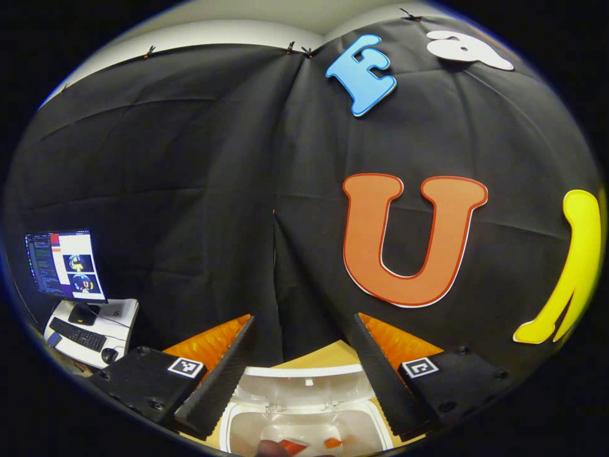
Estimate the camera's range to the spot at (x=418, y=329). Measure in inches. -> The spot at (x=418, y=329) sits about 11.8 in away.
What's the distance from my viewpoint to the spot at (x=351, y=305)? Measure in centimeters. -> About 44.6 cm from the camera.
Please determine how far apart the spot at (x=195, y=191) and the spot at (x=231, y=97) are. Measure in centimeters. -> Estimated: 40.3 cm.
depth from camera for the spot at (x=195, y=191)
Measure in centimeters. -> Maybe 59.6 cm.
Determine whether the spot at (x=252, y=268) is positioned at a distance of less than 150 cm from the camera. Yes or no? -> yes
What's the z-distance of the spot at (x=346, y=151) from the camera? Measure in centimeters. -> Roughly 45.2 cm from the viewpoint.
